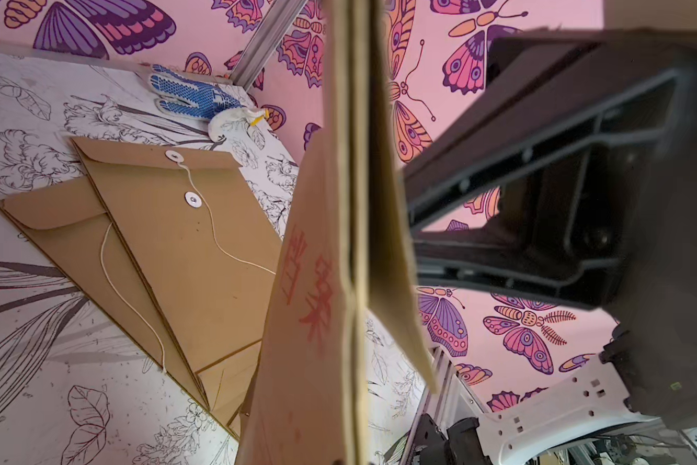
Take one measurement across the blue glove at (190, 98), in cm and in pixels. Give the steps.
Physical span ≈ 12.3 cm
Endpoints: (150, 84), (223, 110)
Apparent span = √((223 - 150)² + (110 - 84)²) = 77 px
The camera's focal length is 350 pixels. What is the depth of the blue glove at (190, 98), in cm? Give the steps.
Distance = focal length × physical span / apparent span = 350 × 12.3 / 77 = 55.9 cm
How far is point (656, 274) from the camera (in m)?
0.099
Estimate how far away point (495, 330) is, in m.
0.773
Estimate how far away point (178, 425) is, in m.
0.351
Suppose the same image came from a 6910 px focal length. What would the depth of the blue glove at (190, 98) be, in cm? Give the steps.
Distance = focal length × physical span / apparent span = 6910 × 12.3 / 77 = 1103.8 cm
